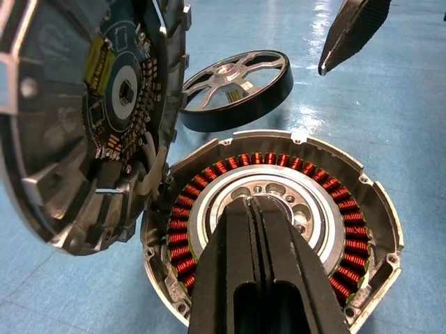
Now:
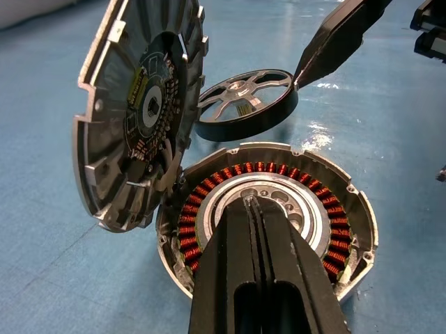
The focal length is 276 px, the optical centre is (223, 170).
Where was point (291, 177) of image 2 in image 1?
[294, 168]
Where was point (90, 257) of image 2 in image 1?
[68, 272]
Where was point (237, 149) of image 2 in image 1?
[231, 139]
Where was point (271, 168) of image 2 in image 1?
[270, 159]
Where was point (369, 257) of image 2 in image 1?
[394, 260]
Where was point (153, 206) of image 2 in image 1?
[136, 213]
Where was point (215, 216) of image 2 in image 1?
[210, 219]
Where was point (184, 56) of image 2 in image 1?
[162, 29]
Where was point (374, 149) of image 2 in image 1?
[378, 132]
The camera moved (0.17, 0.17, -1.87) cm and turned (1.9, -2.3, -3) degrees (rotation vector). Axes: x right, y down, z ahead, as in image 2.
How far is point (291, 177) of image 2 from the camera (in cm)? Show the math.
Match in image 1: (294, 168)
Lens distortion: small
Corrected for the turn = (294, 168) rotated by (-1.9, 2.3, 3) degrees = (306, 181)
Disparity in x = 306 - 291 = 15 px
Pixels from centre = 306 - 223 = 83 px
Depth = (focal length * move right - pixels from centre * move ahead) / disparity = (276 * 0.17 - 83 * (-1.87)) / 15 = (46.92 - (-155.21)) / 15 = 202.13 / 15 = 13.5 cm
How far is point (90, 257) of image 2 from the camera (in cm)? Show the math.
Match in image 1: (68, 272)
Lens distortion: small
Corrected for the turn = (68, 272) rotated by (-1.9, 2.3, 3) degrees = (75, 272)
Disparity in x = 75 - 90 = -15 px
Pixels from centre = 75 - 223 = -148 px
Depth = (focal length * move right - pixels from centre * move ahead) / disparity = (276 * 0.17 - (-148) * (-1.87)) / (-15) = (46.92 - 276.76) / (-15) = -229.84 / (-15) = 15.3 cm
